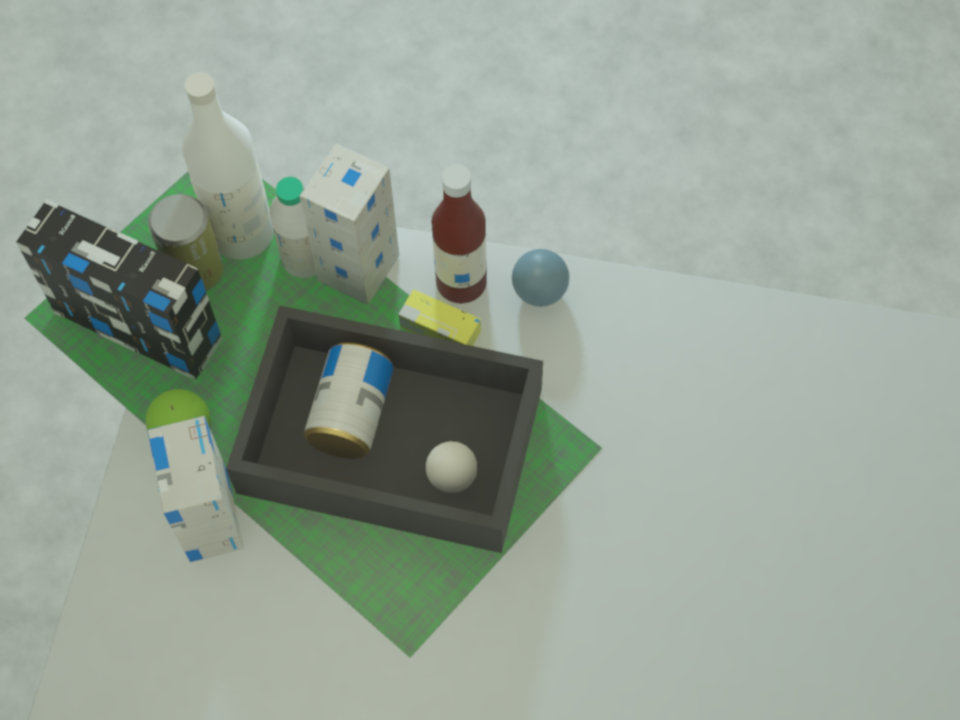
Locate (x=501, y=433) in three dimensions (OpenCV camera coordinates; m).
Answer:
(0.024, 0.082, 1.820)

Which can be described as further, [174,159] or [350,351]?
[174,159]

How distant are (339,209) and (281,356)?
193mm

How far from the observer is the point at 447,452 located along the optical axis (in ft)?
5.75

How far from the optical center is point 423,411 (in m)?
1.83

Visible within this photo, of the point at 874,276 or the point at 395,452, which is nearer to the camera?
the point at 395,452

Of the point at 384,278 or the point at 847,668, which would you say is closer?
the point at 847,668

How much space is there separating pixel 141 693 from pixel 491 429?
470mm

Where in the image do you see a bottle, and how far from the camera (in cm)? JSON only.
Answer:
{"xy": [459, 239], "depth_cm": 176.5}

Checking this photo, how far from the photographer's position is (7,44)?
305.5cm

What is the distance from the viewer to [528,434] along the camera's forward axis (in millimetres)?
1786

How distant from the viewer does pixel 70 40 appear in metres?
3.06

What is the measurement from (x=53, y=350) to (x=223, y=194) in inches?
43.28

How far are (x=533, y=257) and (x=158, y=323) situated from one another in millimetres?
424

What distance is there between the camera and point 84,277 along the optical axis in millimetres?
1734

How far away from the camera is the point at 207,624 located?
5.693 ft

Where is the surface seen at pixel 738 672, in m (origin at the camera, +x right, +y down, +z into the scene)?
(0.270, 0.326, 1.706)

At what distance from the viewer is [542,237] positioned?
2864 millimetres
